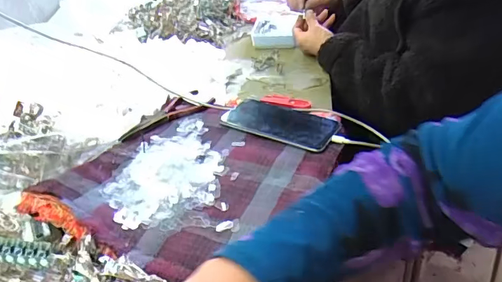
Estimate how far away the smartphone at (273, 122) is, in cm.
60.5
